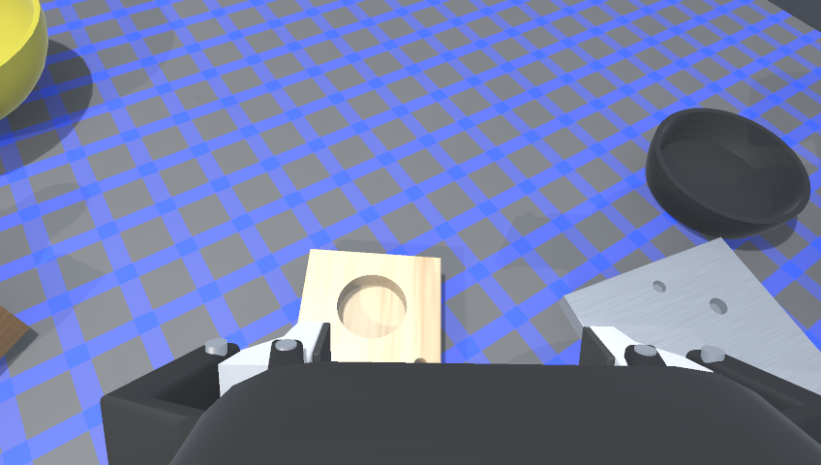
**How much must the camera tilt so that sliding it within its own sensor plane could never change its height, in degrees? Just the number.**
34

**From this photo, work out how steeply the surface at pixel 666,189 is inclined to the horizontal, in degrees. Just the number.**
80

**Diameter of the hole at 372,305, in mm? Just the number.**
31

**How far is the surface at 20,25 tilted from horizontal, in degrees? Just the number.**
57

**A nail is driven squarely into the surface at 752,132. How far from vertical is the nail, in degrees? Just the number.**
84

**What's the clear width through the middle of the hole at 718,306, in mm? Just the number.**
9

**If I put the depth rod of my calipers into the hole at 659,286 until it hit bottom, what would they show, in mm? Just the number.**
3

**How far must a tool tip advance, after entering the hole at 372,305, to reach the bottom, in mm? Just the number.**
10

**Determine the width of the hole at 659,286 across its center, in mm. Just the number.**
6

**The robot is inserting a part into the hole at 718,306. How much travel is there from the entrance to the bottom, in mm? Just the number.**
5

